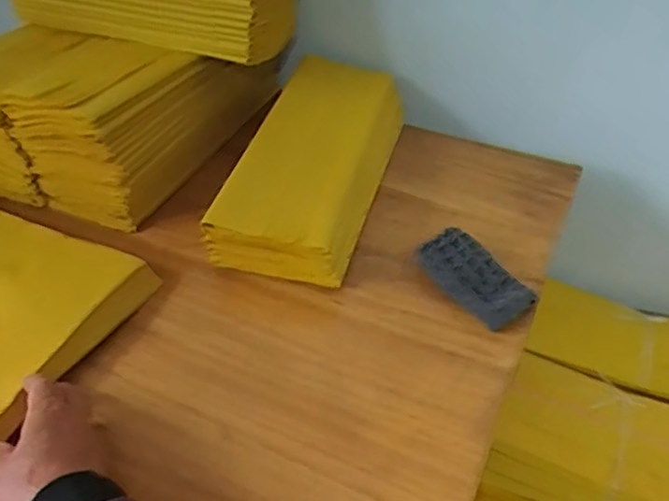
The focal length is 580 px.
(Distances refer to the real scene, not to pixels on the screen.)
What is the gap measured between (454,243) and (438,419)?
16.8 centimetres

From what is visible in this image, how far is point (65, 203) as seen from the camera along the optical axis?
2.044ft

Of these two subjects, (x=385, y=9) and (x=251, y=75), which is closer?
(x=251, y=75)

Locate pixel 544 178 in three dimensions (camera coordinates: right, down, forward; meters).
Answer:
(0.231, -0.080, 0.637)

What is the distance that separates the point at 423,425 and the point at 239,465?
13.9 centimetres

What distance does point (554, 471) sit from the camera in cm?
62.9

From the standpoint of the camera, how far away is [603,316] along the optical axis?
2.409 ft

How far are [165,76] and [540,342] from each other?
555mm

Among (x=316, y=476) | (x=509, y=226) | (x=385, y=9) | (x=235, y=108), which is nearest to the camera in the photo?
(x=316, y=476)

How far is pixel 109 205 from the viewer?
0.59 metres

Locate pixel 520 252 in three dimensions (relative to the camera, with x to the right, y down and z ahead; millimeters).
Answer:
(185, 2, 573)

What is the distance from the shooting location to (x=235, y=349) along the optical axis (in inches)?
19.24

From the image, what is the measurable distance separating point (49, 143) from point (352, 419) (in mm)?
371

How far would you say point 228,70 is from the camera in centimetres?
64.8

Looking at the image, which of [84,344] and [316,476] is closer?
[316,476]

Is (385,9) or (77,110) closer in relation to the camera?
(77,110)

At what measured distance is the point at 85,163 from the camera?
542mm

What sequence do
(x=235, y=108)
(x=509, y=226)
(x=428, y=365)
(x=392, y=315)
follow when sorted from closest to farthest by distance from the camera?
1. (x=428, y=365)
2. (x=392, y=315)
3. (x=509, y=226)
4. (x=235, y=108)

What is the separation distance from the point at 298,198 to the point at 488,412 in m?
0.25

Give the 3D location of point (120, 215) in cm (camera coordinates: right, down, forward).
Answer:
(-21.5, -3.5, 57.7)

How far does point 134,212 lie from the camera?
0.59 meters

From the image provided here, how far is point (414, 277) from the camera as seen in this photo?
1.769 feet

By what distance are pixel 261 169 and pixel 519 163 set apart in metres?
0.30
